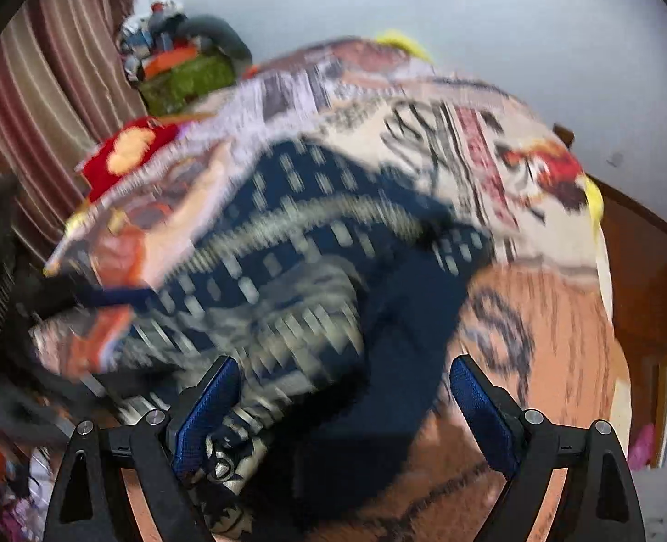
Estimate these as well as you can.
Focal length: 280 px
Operator: What's the camera's distance to the bed cover at (547,336)? (Unit: cm)
Robot: Somewhere near 16.8 cm.
Operator: What's the camera's distance to the point at (296,129)? (Unit: cm)
Robot: Somewhere near 37.2 cm.
Operator: What's the camera's distance to the red pillow at (125,153)? (Unit: cm)
Robot: Somewhere near 50.3 cm.
Operator: What's the camera's distance to the point at (184,419)? (Unit: cm)
Robot: Somewhere near 6.7 cm.
